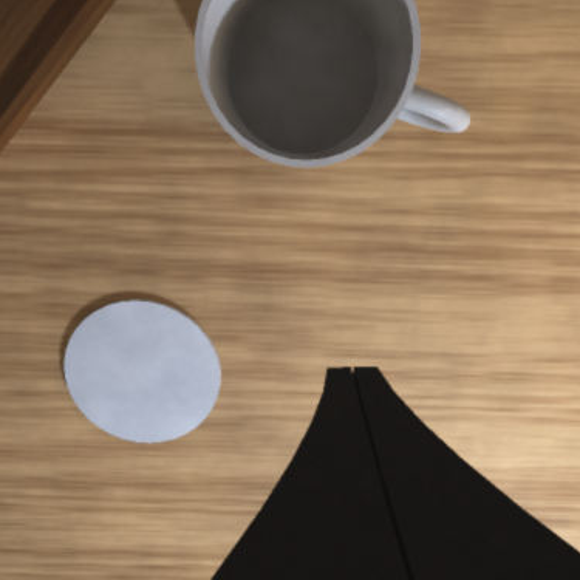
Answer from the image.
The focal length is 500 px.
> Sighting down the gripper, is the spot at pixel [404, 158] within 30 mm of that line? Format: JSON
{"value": false}
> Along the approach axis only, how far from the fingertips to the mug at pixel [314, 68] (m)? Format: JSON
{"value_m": 0.187}
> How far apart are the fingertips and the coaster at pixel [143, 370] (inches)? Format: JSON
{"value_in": 9.2}
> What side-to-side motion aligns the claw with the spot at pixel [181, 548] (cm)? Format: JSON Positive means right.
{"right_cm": -9.6}
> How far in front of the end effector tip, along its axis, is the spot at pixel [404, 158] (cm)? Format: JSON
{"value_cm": 19.3}
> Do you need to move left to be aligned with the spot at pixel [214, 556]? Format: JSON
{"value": true}
